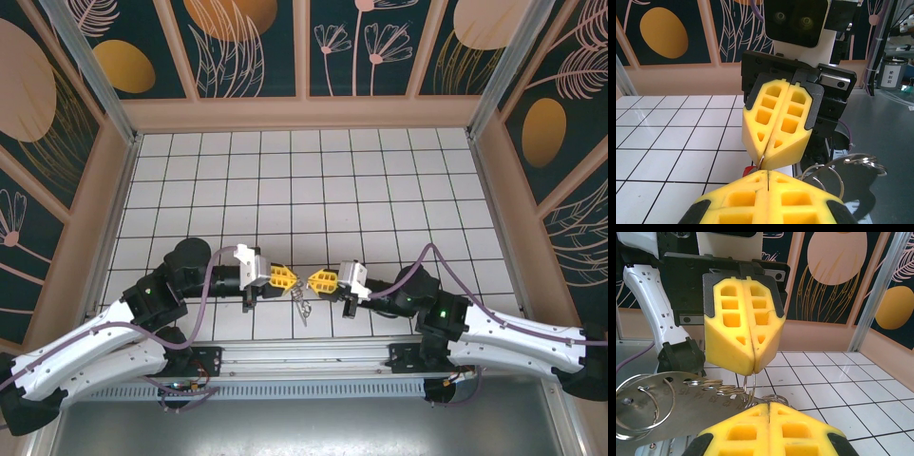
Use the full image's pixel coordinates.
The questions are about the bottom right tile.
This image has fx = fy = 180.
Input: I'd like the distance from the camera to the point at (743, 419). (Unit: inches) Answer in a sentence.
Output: The point at (743, 419) has a depth from the camera of 2.9 in.
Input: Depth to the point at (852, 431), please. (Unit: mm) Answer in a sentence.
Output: The point at (852, 431) has a depth from the camera of 445 mm.
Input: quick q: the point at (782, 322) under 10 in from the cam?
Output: Yes.
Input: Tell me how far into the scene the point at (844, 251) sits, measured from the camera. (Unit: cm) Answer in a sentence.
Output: The depth of the point at (844, 251) is 70.4 cm.
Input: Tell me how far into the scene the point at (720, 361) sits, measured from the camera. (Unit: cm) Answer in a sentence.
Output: The distance from the camera to the point at (720, 361) is 11.2 cm.
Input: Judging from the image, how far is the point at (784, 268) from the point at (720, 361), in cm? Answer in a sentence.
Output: As the crow flies, the point at (784, 268) to the point at (720, 361) is 10.5 cm.
